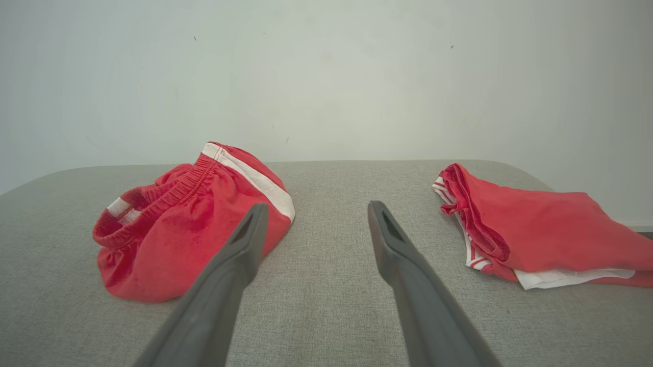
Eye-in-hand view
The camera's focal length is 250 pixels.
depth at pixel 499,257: 8.7 inches
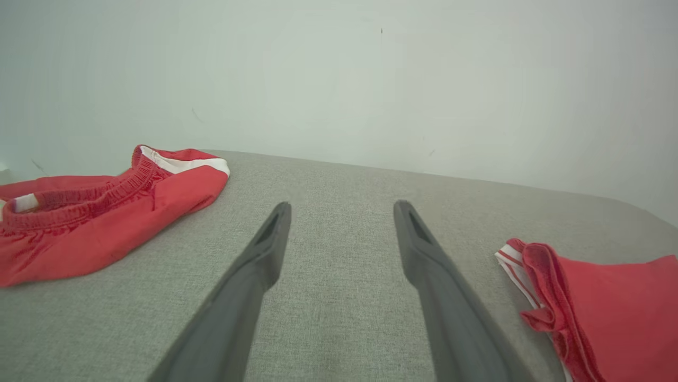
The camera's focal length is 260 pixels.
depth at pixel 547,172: 26.8 inches
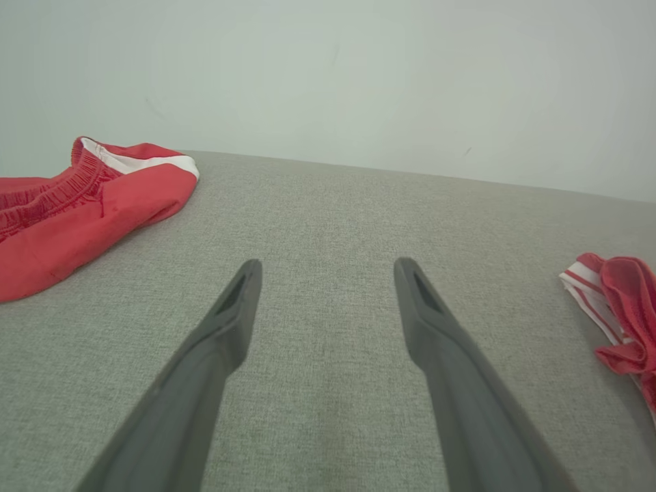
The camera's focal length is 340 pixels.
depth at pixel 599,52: 21.2 inches
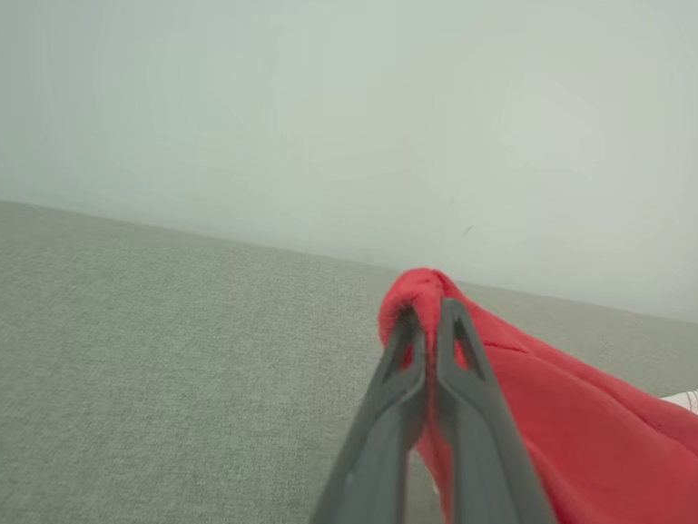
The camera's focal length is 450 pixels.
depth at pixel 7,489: 7.5 inches
